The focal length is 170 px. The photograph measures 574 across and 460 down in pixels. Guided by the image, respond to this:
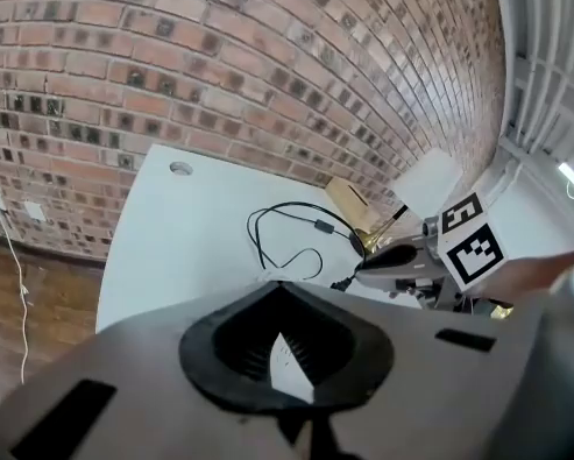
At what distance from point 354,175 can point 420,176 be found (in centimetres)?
40.5

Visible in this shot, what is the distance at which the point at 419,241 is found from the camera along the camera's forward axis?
22.6cm

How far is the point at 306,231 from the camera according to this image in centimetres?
47.7

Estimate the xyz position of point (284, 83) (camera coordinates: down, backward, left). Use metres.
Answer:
(-0.380, -0.362, 0.002)

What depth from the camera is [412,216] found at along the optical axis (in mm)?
1639

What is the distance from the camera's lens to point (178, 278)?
231mm

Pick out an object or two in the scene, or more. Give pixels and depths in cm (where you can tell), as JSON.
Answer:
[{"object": "strip light", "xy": [573, 181]}, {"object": "wall", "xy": [195, 46], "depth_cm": 22.1}]

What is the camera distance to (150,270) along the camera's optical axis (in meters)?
0.21

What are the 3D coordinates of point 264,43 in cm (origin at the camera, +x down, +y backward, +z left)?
(-42.4, -26.6, 4.6)

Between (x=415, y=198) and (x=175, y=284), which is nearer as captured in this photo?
(x=175, y=284)

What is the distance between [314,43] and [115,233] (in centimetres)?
59.4

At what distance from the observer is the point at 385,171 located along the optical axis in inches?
33.46

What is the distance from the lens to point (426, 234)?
0.21m

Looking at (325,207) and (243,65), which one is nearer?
(243,65)

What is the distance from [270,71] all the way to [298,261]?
465 mm

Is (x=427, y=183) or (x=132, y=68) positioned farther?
(x=427, y=183)

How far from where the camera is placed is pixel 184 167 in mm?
376

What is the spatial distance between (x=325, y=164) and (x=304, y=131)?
0.19m
